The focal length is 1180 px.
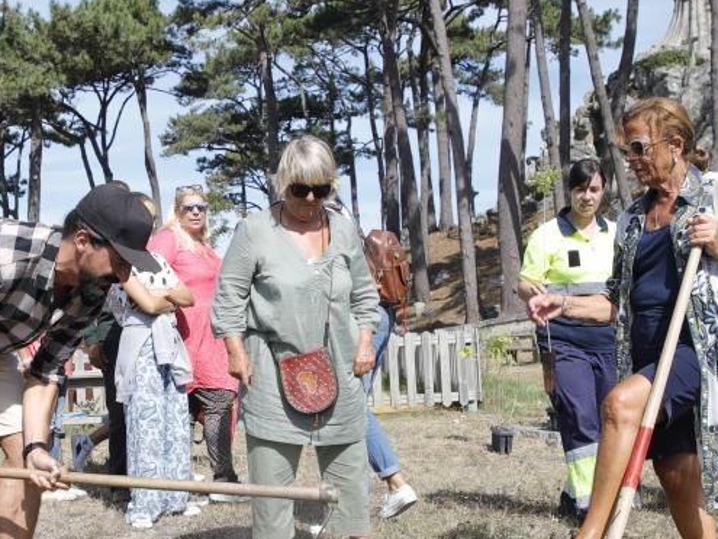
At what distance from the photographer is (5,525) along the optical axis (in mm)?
4383

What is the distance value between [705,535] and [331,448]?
175cm

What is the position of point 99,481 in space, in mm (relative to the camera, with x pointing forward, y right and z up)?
(4241, -932, -760)

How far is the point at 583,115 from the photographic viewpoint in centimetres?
4166

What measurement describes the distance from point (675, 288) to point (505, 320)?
19931 millimetres

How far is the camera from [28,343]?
4368 mm

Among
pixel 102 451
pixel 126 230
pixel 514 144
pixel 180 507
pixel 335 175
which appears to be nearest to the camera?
pixel 126 230

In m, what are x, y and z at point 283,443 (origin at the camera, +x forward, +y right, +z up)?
(5.26, -0.34, -0.77)

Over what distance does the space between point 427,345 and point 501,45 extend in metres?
24.8

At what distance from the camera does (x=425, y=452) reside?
984 cm

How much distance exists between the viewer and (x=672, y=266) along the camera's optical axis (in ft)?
13.7

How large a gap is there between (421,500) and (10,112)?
3480cm

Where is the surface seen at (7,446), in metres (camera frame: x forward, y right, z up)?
(4.46, -1.33, -0.67)

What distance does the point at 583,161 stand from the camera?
235 inches

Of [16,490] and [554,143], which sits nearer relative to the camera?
[16,490]

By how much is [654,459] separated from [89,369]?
10177 mm

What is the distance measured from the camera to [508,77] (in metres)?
22.8

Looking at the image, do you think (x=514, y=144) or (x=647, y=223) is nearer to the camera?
(x=647, y=223)

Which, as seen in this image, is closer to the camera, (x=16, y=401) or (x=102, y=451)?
(x=16, y=401)

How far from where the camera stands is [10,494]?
4374 mm

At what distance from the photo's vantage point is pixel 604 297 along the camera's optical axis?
16.7 ft

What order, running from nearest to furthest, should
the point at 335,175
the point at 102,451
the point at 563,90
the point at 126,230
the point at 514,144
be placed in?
the point at 126,230
the point at 335,175
the point at 102,451
the point at 514,144
the point at 563,90

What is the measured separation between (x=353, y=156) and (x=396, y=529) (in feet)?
131
